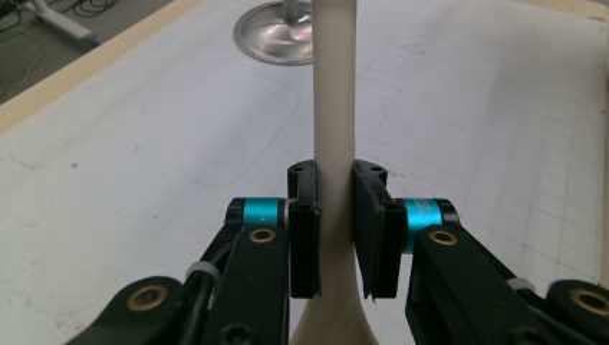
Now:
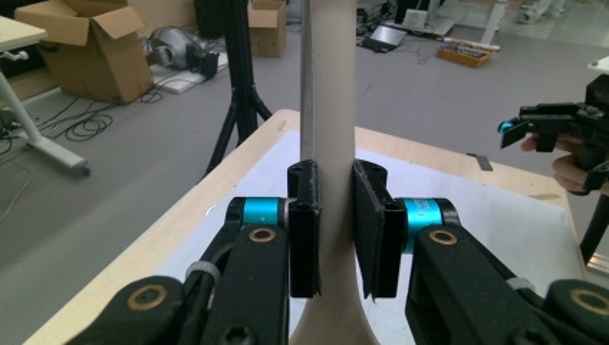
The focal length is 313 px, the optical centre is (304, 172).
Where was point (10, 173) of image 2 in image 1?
[23, 45]
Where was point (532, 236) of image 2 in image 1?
[556, 44]
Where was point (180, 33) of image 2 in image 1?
out of view
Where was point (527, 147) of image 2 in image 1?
out of view
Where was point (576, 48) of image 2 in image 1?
out of view
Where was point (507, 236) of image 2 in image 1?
[526, 43]
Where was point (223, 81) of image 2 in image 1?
out of view
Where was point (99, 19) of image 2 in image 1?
out of view
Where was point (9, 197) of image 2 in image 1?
[25, 67]
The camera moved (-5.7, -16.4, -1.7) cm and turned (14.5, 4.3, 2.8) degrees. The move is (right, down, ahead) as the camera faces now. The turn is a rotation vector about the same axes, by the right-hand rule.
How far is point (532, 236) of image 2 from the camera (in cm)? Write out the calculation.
Match in image 1: (556, 44)
Lens distortion: small
With the camera's turn undone = (556, 44) rotated by (-14.5, -4.3, -2.8) degrees = (500, 124)
Parallax in y = 124 − 236 = -112 px
Pixels from centre = 124 − 172 = -48 px
Depth = (focal length × move down − pixels from centre × move ahead) / parallax = (313 × (-16.4) − (-48) × (-1.7)) / (-112) = (-5133.2 − 81.6) / (-112) = -5214.8 / (-112) = 46.6 cm
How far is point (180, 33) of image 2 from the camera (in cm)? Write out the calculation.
Match in image 1: out of view, so can't triangulate
Estimated depth ≈ 225.8 cm
